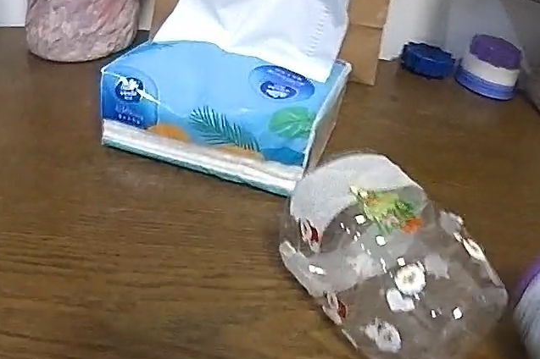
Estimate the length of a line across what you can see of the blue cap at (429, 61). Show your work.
Real size ≈ 5.5 cm
Edges: (400, 54), (455, 68)
Apparent size = √((455 − 400)² + (68 − 54)²) = 57 px
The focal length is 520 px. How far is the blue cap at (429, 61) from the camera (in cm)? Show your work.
Distance = focal length × real size / apparent size = 520 × 5.5 / 57 = 50.2 cm
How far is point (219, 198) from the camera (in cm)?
29.4
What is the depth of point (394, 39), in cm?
50.6
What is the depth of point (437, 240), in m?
0.21
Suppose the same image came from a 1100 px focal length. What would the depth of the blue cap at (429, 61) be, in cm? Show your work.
Distance = focal length × real size / apparent size = 1100 × 5.5 / 57 = 106.1 cm
